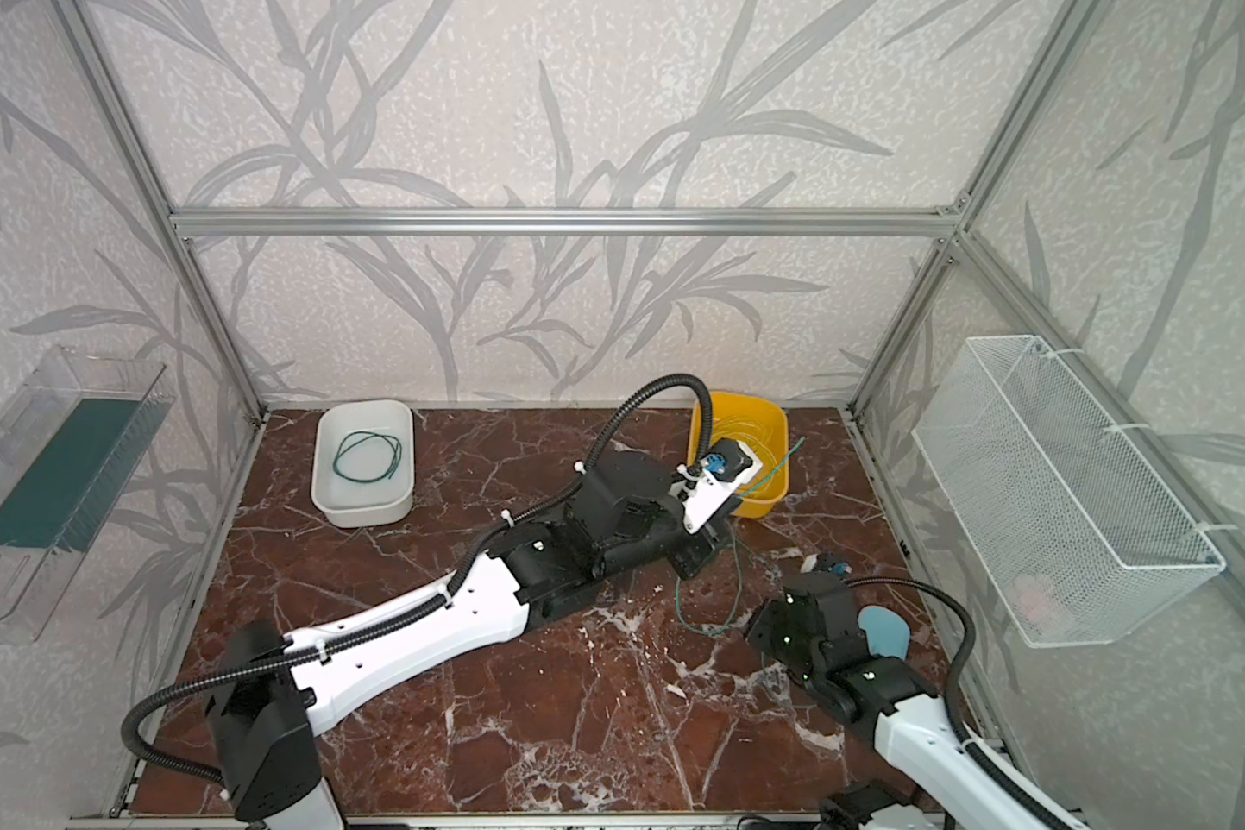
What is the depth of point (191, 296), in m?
1.039
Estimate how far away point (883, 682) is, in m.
0.595
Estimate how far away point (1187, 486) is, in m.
0.643
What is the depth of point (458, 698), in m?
0.880
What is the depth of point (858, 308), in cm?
112.0
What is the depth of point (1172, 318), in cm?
68.1
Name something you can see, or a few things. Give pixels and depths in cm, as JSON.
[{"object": "white plastic bin", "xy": [363, 457], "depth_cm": 115.1}, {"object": "green cable coil", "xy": [353, 438], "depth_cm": 117.4}, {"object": "white wire basket", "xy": [1095, 543], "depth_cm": 62.1}]
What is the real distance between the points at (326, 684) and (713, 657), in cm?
64.4
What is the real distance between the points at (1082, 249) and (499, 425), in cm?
88.0
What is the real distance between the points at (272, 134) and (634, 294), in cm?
60.4
